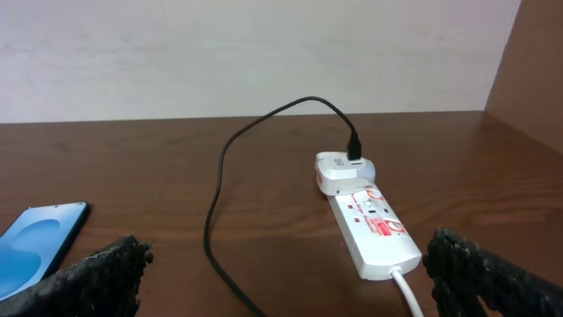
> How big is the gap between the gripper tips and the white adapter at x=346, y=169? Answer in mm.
263
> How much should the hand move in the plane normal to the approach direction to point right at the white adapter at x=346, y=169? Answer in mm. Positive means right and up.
[79, -85]
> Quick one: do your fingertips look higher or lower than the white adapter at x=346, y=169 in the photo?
lower
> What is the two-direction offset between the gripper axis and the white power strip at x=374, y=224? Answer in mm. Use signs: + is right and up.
[102, -123]
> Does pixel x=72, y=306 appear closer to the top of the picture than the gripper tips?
no
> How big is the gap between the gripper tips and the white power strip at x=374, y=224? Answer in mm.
242
